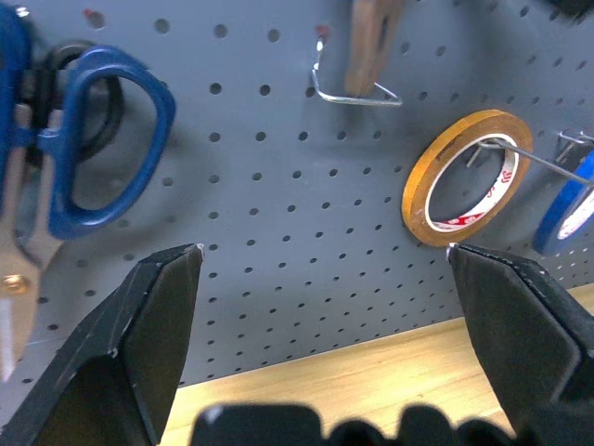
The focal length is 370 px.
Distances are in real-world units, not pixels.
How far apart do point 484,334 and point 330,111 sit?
0.149 meters

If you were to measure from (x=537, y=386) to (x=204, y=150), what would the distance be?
16.8 centimetres

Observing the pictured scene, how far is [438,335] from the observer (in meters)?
0.388

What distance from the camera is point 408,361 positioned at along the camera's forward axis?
358 millimetres

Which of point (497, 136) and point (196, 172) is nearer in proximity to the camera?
point (196, 172)

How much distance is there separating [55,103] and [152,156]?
0.038 m

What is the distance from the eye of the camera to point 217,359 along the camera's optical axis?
30.5cm

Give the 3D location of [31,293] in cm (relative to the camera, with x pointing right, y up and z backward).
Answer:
(-12.4, -3.2, -16.9)

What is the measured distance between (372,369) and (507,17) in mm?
296

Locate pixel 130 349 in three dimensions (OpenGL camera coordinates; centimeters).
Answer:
(-2.9, -2.2, -6.3)

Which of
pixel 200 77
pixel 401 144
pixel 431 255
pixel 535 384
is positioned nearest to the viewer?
pixel 535 384

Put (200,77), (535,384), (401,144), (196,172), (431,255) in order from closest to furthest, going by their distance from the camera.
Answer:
(535,384) → (200,77) → (196,172) → (401,144) → (431,255)

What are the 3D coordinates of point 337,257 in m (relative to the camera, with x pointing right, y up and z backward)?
(0.031, -0.025, -0.280)

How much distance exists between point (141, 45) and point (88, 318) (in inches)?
5.05

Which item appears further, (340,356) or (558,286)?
(340,356)

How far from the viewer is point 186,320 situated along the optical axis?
91mm

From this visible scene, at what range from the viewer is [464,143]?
24.0 cm

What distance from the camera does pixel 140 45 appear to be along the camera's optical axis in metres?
0.152

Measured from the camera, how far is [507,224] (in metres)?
0.330

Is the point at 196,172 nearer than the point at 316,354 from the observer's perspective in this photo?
Yes

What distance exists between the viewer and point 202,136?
18.5cm

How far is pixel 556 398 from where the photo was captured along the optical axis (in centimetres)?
6.5

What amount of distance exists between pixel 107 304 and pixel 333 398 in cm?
29.2
